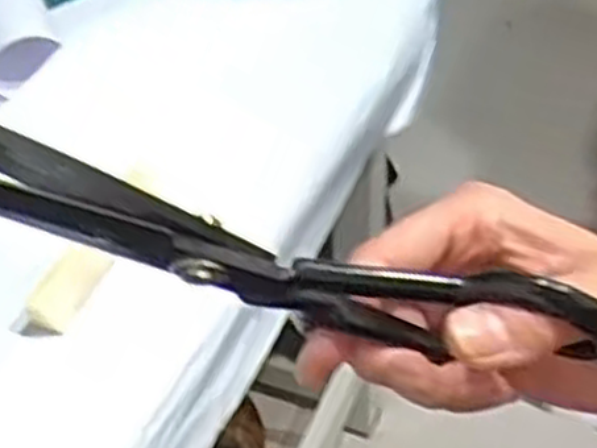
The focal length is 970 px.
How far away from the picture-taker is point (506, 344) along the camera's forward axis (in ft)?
0.892

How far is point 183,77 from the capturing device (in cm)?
85.7

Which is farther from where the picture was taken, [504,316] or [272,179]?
[272,179]

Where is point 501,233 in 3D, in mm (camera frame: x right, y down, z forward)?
(66, 3, 324)

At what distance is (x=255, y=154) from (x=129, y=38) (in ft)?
0.513

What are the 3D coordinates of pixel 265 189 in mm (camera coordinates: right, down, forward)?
(-31, -33, 904)

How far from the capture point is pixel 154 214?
25.3 centimetres

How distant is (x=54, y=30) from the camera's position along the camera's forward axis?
0.853 m

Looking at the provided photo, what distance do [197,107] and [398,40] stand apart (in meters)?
0.214

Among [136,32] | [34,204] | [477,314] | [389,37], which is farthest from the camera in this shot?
[389,37]

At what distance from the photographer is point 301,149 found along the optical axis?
90.0cm

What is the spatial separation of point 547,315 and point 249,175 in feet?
2.080

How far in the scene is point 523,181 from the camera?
7.021 feet

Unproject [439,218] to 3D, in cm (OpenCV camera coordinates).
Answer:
(4.6, -0.2, 32.4)

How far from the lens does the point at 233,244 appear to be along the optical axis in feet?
0.883

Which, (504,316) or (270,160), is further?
(270,160)

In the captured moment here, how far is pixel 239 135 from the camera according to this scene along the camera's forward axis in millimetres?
884

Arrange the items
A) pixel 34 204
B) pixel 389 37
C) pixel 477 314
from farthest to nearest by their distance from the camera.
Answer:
1. pixel 389 37
2. pixel 477 314
3. pixel 34 204

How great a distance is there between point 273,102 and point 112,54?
15.4cm

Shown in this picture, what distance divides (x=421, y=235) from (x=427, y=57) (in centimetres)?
68.7

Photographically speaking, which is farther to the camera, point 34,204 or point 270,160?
point 270,160

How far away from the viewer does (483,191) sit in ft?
1.087

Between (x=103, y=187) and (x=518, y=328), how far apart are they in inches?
4.75
